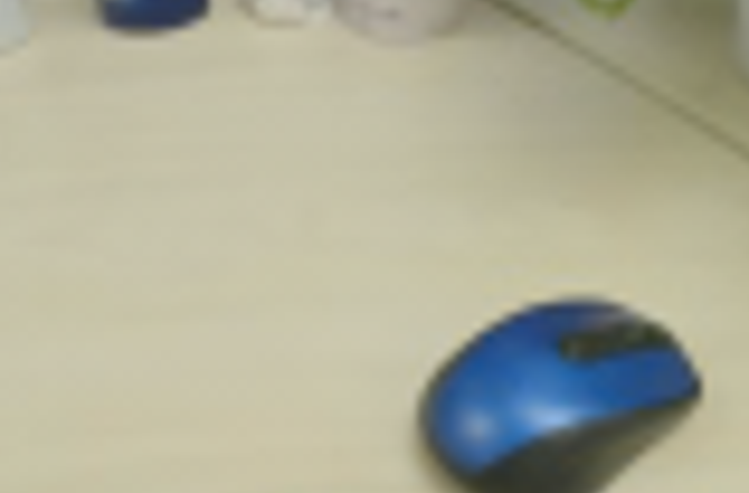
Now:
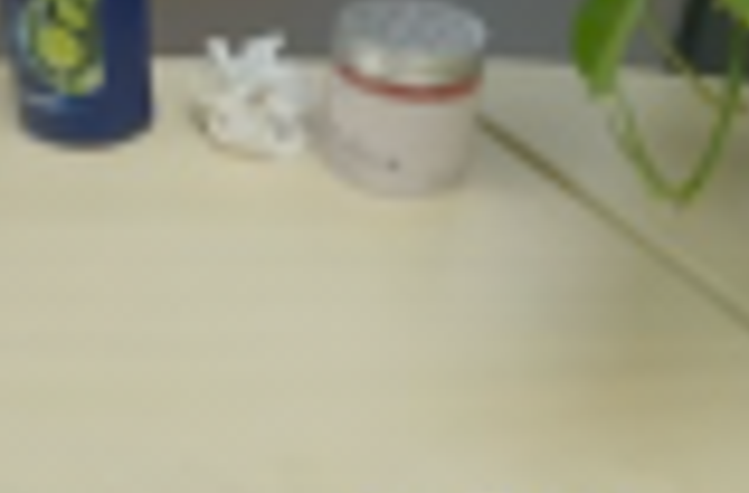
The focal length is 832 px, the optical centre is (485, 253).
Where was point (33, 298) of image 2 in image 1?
[116, 130]
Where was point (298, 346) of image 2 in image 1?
[318, 141]
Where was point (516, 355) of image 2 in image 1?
[488, 140]
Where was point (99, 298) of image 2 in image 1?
[168, 125]
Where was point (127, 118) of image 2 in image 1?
[187, 7]
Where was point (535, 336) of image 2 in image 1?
[505, 128]
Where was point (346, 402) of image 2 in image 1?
[351, 173]
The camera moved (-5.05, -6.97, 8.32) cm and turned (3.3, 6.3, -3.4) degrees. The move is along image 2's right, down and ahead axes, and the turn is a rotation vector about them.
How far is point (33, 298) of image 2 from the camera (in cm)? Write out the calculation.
Same point in image 1: (116, 130)
Lens distortion: too large to triangulate
Depth: about 28.6 cm
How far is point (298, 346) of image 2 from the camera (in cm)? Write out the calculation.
Same point in image 1: (318, 141)
Lens distortion: small
With the camera's turn undone = (318, 141) rotated by (-3.3, -6.3, 3.4) degrees = (228, 174)
Shift in y = 174 - 346 = -172 px
Pixels from centre = 174 - 253 = -79 px
Depth = (focal length * move down - pixels from centre * move ahead) / shift = (832 * (-6.97) - (-79) * 8.32) / (-172) = (-5799.04 - (-657.28)) / (-172) = -5141.76 / (-172) = 29.9 cm
